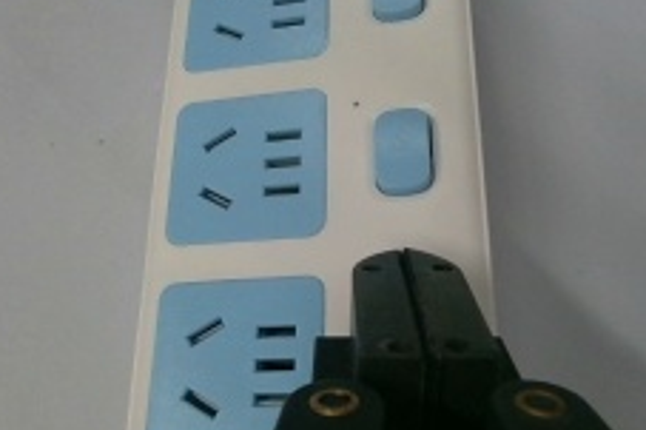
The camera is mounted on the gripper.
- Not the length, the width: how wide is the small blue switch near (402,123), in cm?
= 1.1
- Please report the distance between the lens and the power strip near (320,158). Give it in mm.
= 126
